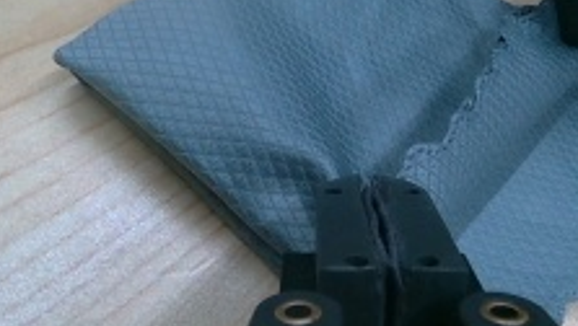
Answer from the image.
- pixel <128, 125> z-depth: 13 centimetres.
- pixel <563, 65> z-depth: 14 centimetres.
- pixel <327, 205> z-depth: 9 centimetres.
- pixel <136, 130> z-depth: 13 centimetres.
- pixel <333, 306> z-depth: 7 centimetres.
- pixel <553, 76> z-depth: 14 centimetres.
